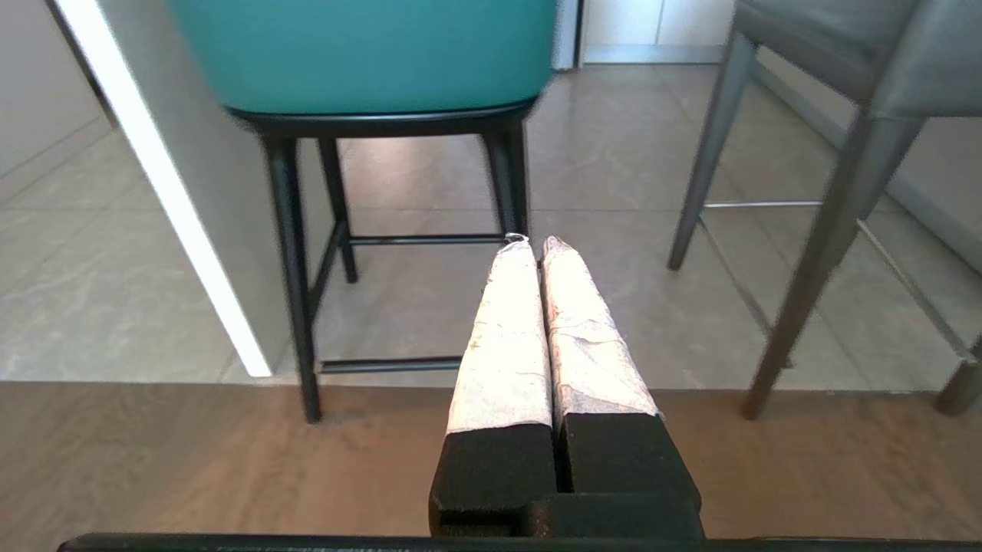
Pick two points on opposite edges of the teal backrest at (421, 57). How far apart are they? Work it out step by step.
True size ≈ 34.8 cm
Edge pixels: (195, 57), (550, 57)
Size in the image = 550 - 195 = 355 px
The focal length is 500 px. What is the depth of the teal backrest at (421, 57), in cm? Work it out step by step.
Depth = focal length * true size / size in the image = 500 * 34.8 / 355 = 49.0 cm
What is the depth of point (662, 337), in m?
1.020
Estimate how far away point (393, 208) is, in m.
1.404
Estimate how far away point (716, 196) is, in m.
1.433
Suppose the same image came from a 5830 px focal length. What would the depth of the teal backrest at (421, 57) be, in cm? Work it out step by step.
Depth = focal length * true size / size in the image = 5830 * 34.8 / 355 = 571.5 cm
